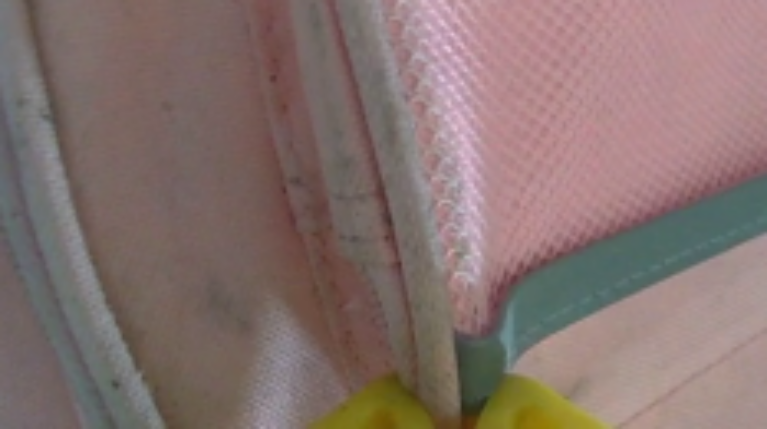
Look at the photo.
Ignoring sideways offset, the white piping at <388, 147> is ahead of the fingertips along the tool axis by 0.010 meters.
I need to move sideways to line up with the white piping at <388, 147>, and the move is 0.008 meters left.
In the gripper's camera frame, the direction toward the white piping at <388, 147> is up.
